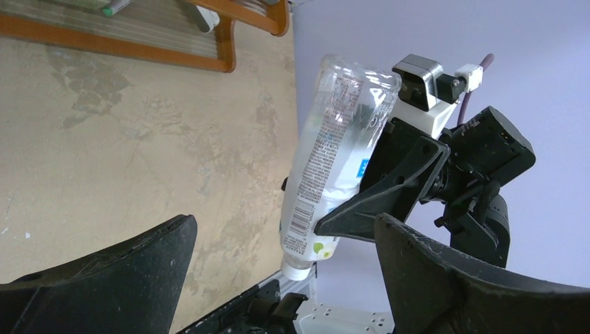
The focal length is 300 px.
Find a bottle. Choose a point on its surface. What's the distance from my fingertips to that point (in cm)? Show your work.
Where the fingertips would meet: at (284, 218), depth ≈ 14.8 cm
Bottle: at (334, 152), depth ≈ 22.5 cm
Forward = object depth - fingertip depth = 22.5 - 14.8 = 7.7 cm
Right of the fingertips ≈ 3.4 cm
Down from the fingertips ≈ -3.7 cm
Total distance = √(forward² + right² + down²) = √(7.7² + 3.4² + (-3.7)²) = 9.2 cm
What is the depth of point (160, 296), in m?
0.110
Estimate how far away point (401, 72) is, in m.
0.265
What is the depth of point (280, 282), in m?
0.796
